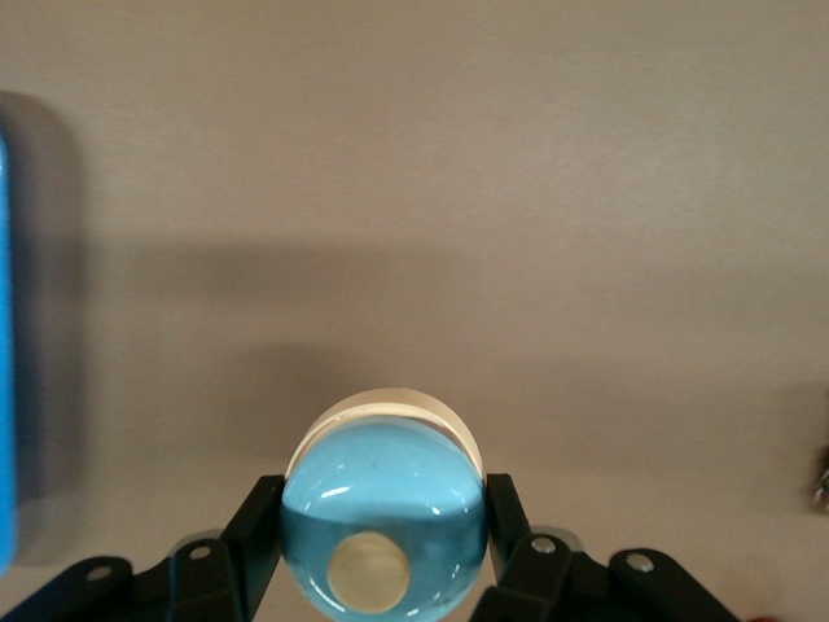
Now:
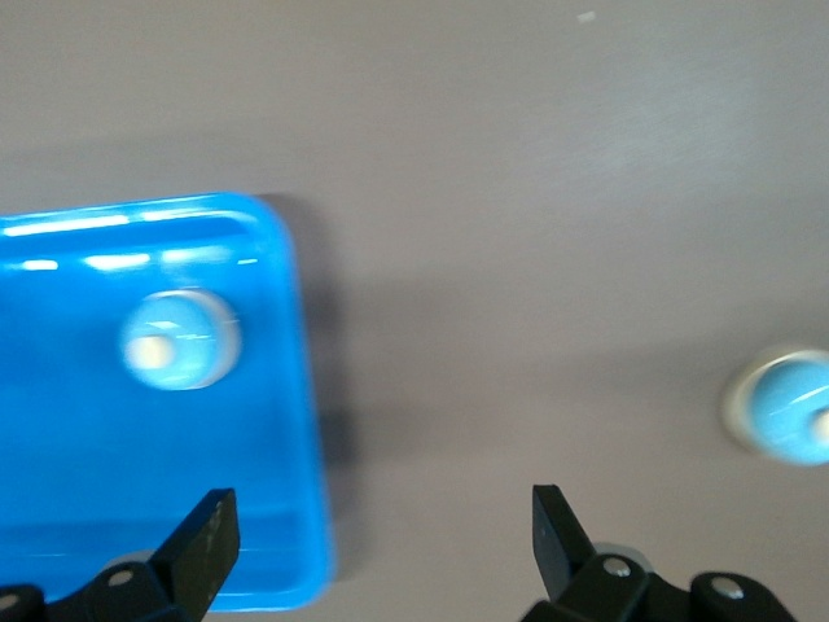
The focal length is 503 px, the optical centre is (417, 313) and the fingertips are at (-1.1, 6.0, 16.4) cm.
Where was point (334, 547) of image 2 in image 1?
[13, 533]
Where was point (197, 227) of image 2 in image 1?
out of view
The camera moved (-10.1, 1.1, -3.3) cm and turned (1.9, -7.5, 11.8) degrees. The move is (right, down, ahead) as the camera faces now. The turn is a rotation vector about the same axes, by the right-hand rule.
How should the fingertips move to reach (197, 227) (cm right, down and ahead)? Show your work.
Match in image 1: out of view, so can't triangulate
Depth by eye: about 29.5 cm
Right of the camera = (x - centre x) * depth / focal length = (197 - 417) * 29.5 / 503 = -12.9 cm
Down from the camera = (y - centre y) * depth / focal length = (227 - 313) * 29.5 / 503 = -5.0 cm
Offset = (right, down, depth) - fingertips = (-12.9, -5.0, 29.5) - (-1.1, 6.0, 16.4) = (-11.8, -11.0, 13.1) cm
Would closing now pinch that exact spot? no
